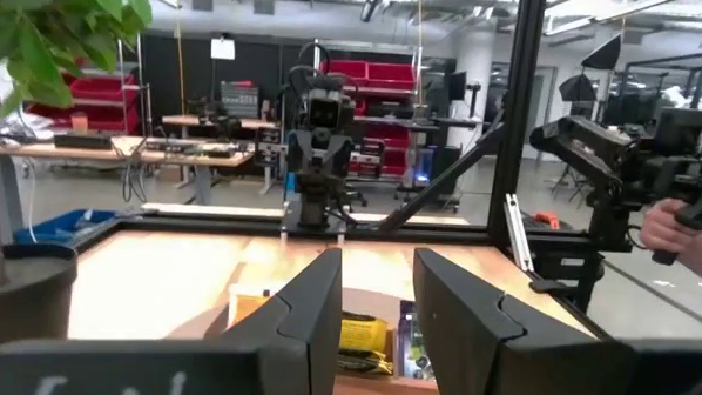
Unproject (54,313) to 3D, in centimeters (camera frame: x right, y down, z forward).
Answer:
(-27.0, 10.5, 33.6)

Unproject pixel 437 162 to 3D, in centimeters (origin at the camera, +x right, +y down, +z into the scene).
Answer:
(90.8, -36.5, 403.9)

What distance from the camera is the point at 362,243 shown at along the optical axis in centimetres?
71.8

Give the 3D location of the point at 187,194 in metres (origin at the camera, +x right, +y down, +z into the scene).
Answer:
(-1.581, -0.028, 3.629)

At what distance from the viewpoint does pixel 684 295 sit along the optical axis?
2508 mm

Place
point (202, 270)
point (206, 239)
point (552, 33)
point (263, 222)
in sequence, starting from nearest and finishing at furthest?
point (202, 270) < point (206, 239) < point (263, 222) < point (552, 33)

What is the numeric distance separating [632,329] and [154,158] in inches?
104.96

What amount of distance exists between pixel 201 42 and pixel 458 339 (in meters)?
4.889

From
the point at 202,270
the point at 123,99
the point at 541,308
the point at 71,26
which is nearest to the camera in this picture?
the point at 71,26

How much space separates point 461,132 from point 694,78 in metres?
2.820

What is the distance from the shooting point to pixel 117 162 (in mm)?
1888

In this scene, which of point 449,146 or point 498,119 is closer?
point 498,119

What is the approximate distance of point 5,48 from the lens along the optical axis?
0.250m

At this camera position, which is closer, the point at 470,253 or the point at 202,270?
the point at 202,270

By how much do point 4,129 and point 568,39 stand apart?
5.435 metres

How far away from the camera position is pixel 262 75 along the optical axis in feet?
14.286

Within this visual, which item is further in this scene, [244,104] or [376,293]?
[244,104]

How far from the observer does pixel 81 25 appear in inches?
10.91

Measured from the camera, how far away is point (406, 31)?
4.781 meters

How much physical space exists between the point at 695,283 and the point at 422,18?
12.246 ft

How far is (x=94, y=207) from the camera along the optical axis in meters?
3.042

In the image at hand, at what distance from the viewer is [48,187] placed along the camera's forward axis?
11.348ft

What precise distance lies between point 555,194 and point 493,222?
12.817ft
